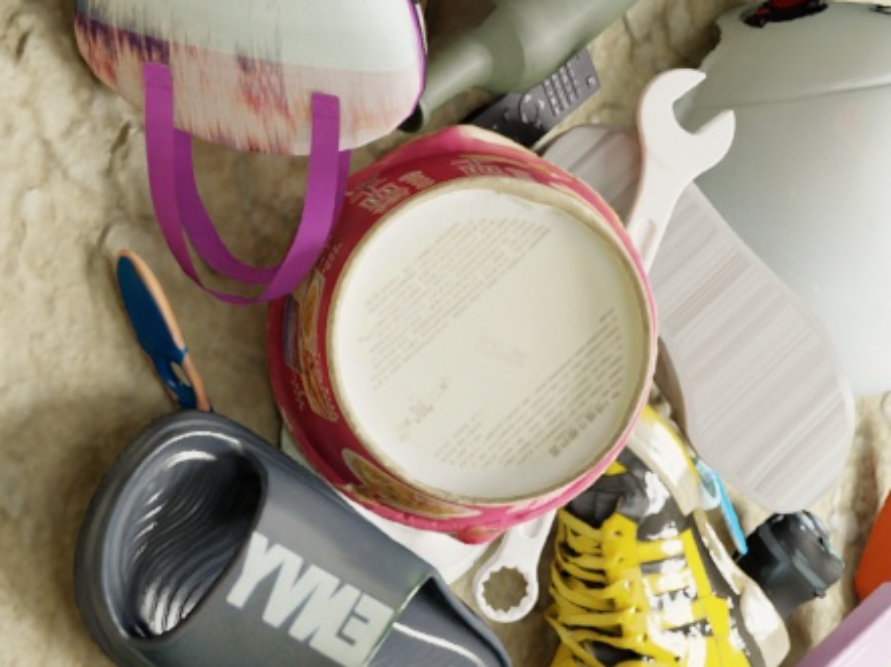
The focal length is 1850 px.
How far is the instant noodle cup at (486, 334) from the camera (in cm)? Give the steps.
Edges: (571, 175), (366, 509)
True size parallel to the image plane ≈ 16.9 cm
Size in pixels = √((571 − 366)² + (509 − 175)²) = 392 px
Depth = focal length × true size / size in pixels = 1850 × 16.9 / 392 = 79.8 cm
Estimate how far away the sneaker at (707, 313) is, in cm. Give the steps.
Edges: (619, 127), (813, 508)
True size parallel to the image plane ≈ 21.6 cm
Size in pixels = √((813 − 619)² + (508 − 127)²) = 428 px
Depth = focal length × true size / size in pixels = 1850 × 21.6 / 428 = 93.4 cm
